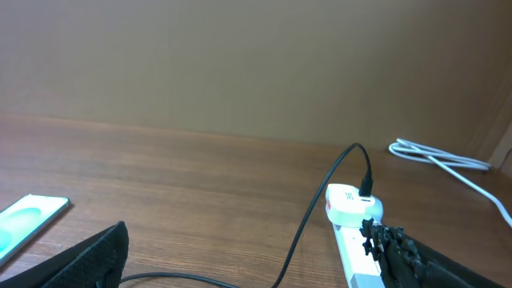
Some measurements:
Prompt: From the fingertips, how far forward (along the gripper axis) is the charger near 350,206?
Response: Estimated 19.7 centimetres.

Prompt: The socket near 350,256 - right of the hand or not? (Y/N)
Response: Y

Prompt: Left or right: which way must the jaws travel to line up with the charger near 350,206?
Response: My answer: right.

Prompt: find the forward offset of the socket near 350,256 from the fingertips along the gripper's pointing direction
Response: Estimated 14.8 centimetres.

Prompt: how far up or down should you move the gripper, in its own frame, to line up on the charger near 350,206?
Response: The gripper should go 14.0 centimetres down.

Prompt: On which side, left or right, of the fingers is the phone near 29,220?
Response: Should be left.

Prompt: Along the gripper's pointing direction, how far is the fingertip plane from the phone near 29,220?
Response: Around 18.2 centimetres to go.

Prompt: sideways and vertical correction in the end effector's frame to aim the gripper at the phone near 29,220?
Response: You'd move 28.5 centimetres left and 15.3 centimetres down.

